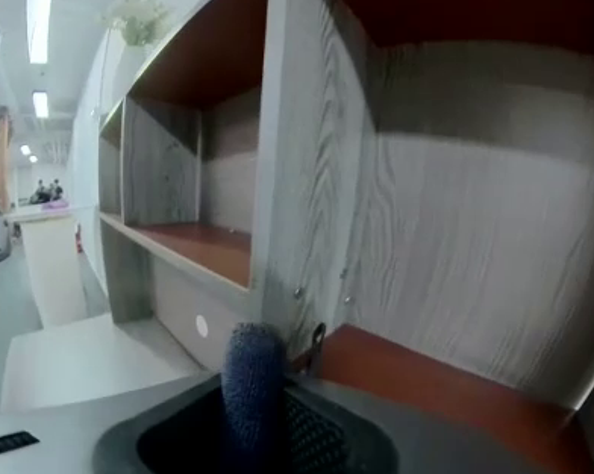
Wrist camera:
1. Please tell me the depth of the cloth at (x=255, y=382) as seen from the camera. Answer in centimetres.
around 7.9 cm
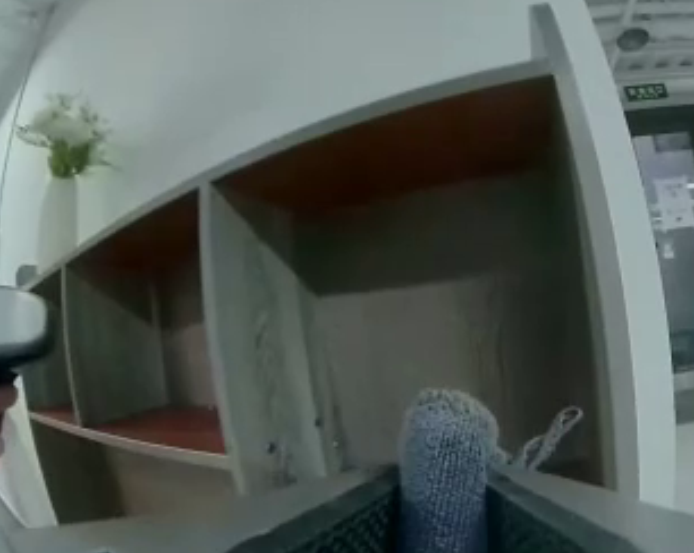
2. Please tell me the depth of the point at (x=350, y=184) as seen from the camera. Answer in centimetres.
around 28.1 cm
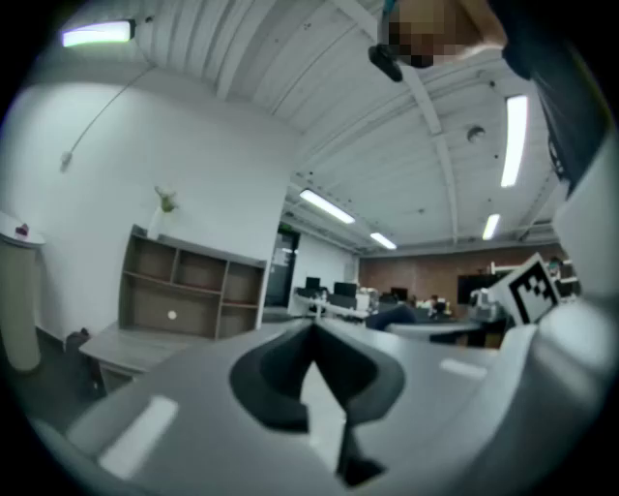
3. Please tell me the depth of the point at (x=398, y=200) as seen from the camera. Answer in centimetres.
around 234.6 cm
